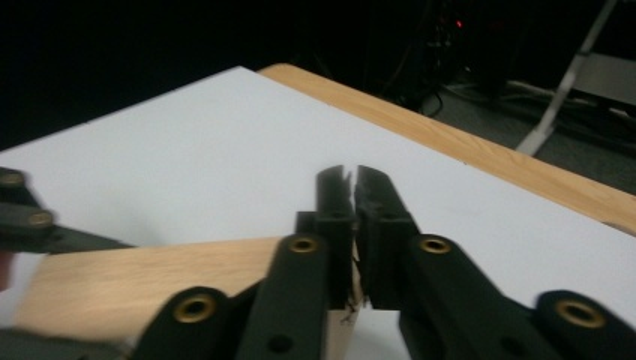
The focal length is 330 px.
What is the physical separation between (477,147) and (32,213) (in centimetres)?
43.6

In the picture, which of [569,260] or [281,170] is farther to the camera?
[281,170]

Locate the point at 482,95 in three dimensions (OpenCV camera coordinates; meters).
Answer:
(0.866, -0.444, 1.705)

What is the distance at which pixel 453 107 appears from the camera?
169.2 centimetres

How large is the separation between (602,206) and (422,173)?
191 mm

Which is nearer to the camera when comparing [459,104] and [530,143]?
[530,143]

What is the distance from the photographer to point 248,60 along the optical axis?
1.156 metres

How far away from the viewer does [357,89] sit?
1558mm

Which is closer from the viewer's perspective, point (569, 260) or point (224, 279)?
point (224, 279)

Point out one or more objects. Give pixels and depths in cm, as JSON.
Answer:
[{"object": "block", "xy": [149, 288], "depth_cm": 11.2}]

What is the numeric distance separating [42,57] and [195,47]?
1.242 feet

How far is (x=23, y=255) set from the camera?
26.7cm

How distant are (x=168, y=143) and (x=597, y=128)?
1870 mm

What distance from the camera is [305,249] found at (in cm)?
7.0

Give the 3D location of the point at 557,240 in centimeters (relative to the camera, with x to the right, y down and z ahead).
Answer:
(20.9, 5.3, 28.1)

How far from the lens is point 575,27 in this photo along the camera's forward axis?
1.445m

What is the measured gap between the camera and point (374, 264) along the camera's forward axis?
0.258 feet

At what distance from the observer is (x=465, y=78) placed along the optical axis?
189.2cm
